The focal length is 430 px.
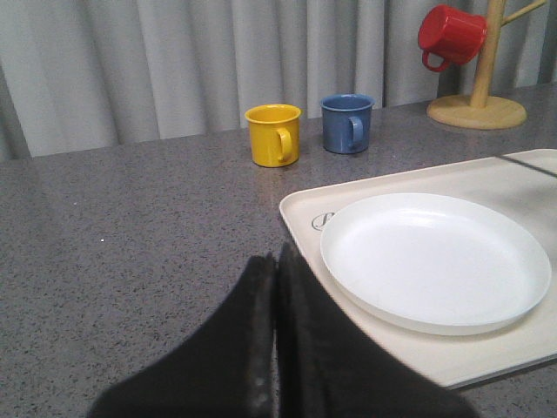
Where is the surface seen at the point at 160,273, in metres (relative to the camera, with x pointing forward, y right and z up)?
(0.393, -0.109, -0.077)

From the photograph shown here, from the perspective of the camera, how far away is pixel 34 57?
0.611 metres

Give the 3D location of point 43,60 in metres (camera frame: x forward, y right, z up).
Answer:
(0.615, -0.338, 0.185)

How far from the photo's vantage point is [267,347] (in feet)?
0.253

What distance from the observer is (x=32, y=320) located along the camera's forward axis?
0.350 metres

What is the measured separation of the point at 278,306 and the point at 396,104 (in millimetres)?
761

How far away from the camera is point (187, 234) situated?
44.9 cm

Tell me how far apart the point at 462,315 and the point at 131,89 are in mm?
572

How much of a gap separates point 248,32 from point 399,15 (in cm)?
26.7

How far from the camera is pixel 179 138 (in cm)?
71.1

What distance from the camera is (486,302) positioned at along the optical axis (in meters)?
0.333

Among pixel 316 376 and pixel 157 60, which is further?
pixel 157 60

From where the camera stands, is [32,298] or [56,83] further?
[56,83]

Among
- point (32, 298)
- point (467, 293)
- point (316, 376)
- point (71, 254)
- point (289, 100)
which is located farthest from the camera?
point (289, 100)

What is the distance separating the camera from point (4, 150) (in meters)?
0.670

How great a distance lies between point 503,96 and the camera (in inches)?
31.77

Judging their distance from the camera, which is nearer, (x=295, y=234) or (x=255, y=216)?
(x=295, y=234)

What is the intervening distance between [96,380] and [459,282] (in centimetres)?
28.6

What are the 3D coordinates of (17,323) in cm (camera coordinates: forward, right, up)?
(34.7, -21.1, -10.8)

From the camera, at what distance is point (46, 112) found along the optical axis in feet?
2.125

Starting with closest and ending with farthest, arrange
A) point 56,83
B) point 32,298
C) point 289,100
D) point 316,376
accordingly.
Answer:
1. point 316,376
2. point 32,298
3. point 56,83
4. point 289,100

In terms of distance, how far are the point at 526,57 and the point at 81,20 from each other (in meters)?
0.778

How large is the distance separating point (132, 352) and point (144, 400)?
11.33 inches
